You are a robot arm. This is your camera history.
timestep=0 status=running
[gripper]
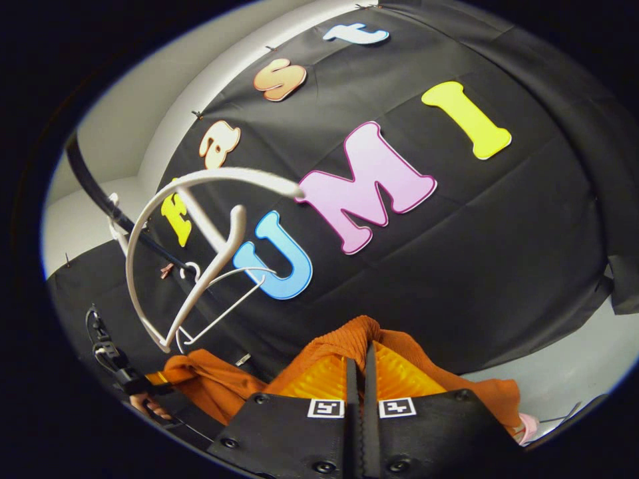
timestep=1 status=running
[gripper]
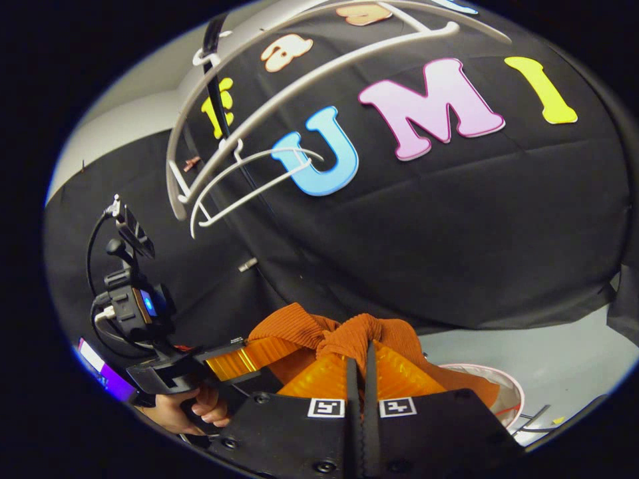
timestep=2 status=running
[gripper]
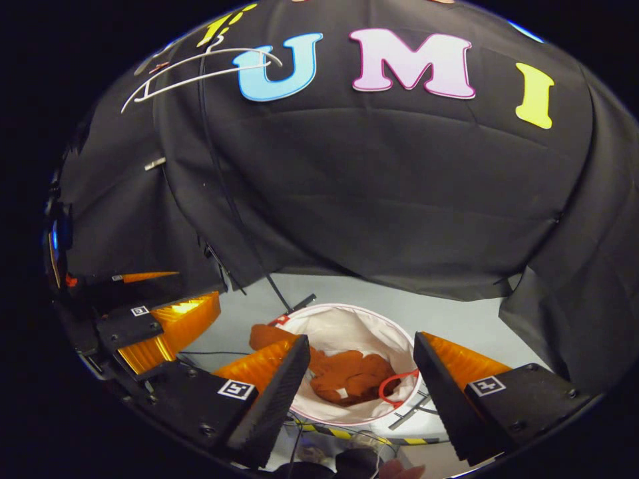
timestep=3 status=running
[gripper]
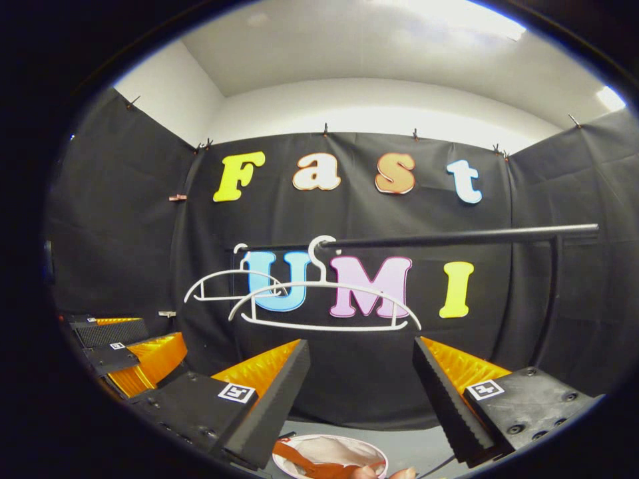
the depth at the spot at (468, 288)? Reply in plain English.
The photo places the spot at (468, 288) at a depth of 0.756 m.
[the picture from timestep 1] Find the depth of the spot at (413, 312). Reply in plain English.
Relative to the camera, the spot at (413, 312) sits at a depth of 0.795 m.
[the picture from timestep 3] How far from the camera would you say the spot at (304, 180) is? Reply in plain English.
The spot at (304, 180) is at a depth of 1.009 m.
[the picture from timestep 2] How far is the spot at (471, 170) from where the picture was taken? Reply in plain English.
The estimated depth of the spot at (471, 170) from the camera is 0.479 m.
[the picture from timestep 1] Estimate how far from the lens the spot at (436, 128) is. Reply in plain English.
The distance between the lens and the spot at (436, 128) is 0.426 m.
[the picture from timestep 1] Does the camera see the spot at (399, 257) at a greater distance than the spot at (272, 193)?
no
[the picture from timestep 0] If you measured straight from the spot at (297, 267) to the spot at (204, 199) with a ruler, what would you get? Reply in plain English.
Going straight from the spot at (297, 267) to the spot at (204, 199) covers 0.547 m.
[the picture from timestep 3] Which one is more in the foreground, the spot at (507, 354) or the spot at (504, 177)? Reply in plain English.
Of the spot at (507, 354) and the spot at (504, 177), the lower depth value goes to the spot at (507, 354).
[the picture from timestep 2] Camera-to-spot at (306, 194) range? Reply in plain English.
The distance from the camera to the spot at (306, 194) is 0.711 m.
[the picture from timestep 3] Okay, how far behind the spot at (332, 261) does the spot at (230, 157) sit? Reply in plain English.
The camera's distance to the spot at (230, 157) is greater than its distance to the spot at (332, 261) by 0.171 m.
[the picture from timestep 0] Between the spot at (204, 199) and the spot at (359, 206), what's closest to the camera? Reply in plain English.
Measured from the camera, the closer of the spot at (204, 199) and the spot at (359, 206) is the spot at (359, 206).
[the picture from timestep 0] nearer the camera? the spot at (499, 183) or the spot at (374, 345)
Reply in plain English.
Looking at the spot at (499, 183) and the spot at (374, 345), what sits nearer the lens is the spot at (374, 345).
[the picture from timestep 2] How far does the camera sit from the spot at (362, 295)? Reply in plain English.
Looking through the camera, the spot at (362, 295) is about 1.048 m away.
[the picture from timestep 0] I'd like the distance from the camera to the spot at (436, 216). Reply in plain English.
The camera sees the spot at (436, 216) at a depth of 0.488 m.
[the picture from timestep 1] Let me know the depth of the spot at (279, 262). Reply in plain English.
Seen from the camera, the spot at (279, 262) lies at a depth of 1.030 m.
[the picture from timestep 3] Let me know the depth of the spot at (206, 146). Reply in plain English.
From where the picture was taken, the spot at (206, 146) is about 1.050 m away.
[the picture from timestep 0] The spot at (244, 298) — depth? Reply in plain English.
From where the picture was taken, the spot at (244, 298) is about 0.827 m away.
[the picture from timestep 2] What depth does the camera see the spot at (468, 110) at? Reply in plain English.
The distance between the lens and the spot at (468, 110) is 0.363 m.
